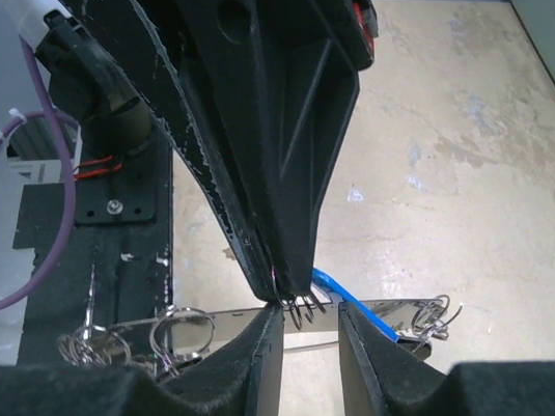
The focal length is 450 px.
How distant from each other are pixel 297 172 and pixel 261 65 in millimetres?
38

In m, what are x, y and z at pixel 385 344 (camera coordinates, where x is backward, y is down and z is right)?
(-0.098, 0.030, 0.024)

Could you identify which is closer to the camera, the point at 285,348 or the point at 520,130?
the point at 285,348

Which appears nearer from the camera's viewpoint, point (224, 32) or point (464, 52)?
point (224, 32)

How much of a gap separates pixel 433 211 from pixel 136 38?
0.392m

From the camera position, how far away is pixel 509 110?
0.541m

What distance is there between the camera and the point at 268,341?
104mm

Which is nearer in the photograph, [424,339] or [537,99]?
[424,339]

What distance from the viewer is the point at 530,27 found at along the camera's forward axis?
0.610 meters

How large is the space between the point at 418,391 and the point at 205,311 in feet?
1.086

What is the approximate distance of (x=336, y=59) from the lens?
0.485 feet

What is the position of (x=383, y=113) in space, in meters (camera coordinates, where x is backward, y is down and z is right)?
(-0.522, -0.111, 0.125)

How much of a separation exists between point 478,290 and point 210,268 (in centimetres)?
25.1

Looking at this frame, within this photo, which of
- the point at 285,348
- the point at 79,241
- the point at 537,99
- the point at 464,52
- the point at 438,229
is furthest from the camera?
the point at 464,52

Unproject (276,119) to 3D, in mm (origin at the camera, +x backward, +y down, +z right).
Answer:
(-130, -25, 0)

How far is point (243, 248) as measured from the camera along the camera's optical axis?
0.132m

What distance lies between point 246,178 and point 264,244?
20 mm

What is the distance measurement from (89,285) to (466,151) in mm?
409

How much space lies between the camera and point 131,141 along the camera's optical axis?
1.440 feet

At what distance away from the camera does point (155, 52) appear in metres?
0.117

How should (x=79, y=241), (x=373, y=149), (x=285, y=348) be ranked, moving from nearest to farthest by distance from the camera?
(x=285, y=348) < (x=79, y=241) < (x=373, y=149)

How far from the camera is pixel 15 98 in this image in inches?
19.24

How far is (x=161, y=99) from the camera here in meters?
0.123
